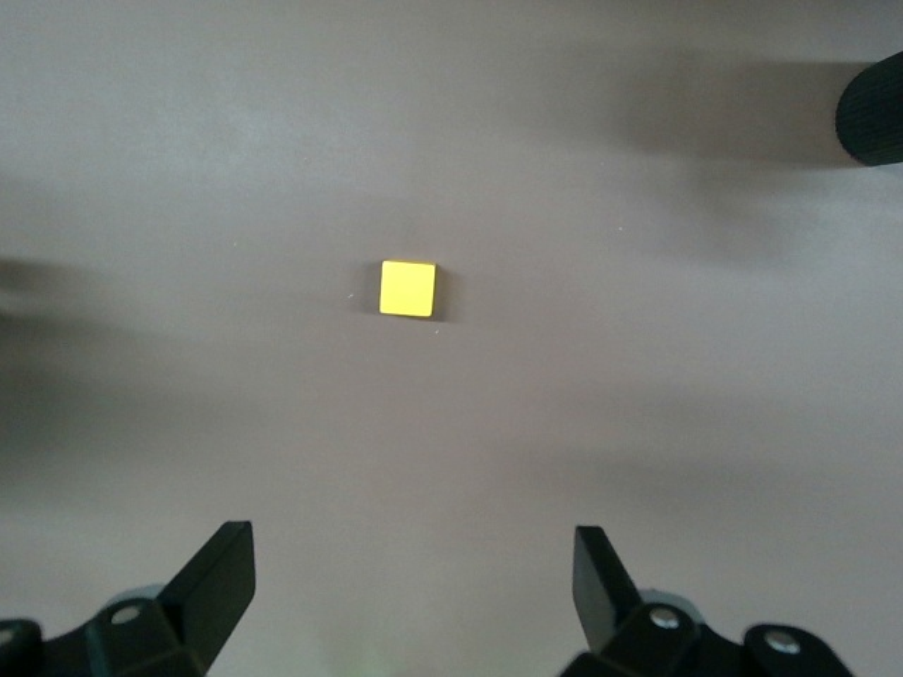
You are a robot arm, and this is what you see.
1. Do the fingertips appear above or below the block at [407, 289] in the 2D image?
In the 2D image, the fingertips are below the block at [407, 289].
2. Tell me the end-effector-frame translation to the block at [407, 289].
Move the gripper 0.031 m left, 0.066 m up and 0.366 m forward.
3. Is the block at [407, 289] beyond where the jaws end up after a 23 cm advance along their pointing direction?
Yep.
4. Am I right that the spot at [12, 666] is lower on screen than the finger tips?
Yep.
